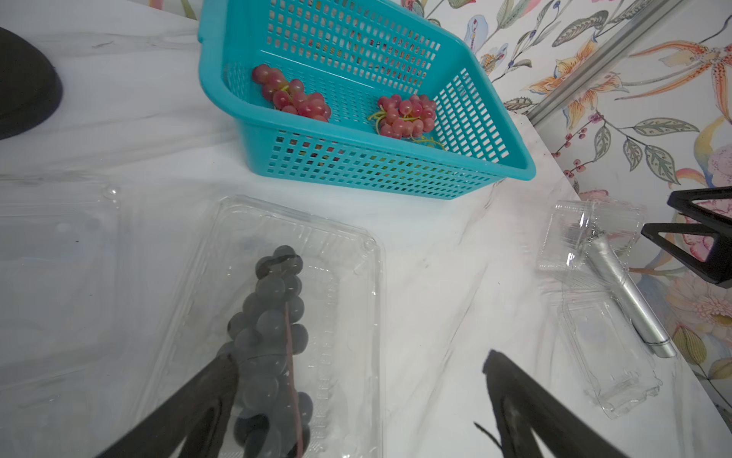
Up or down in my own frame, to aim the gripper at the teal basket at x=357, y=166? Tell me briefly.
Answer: Move the gripper up.
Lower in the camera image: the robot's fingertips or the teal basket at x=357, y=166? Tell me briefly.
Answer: The robot's fingertips are lower in the camera image.
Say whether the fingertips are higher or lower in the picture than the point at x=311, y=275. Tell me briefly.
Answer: The fingertips are lower in the picture.
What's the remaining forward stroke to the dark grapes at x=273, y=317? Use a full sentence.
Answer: Looking down the gripper's axis, the fingertips are behind the dark grapes at x=273, y=317 by 6.0 centimeters.
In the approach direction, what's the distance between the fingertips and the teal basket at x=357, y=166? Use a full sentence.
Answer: Along the gripper's pointing direction, the teal basket at x=357, y=166 lies ahead of the fingertips by 18.7 centimeters.
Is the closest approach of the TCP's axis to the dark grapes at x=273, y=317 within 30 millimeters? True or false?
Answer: false
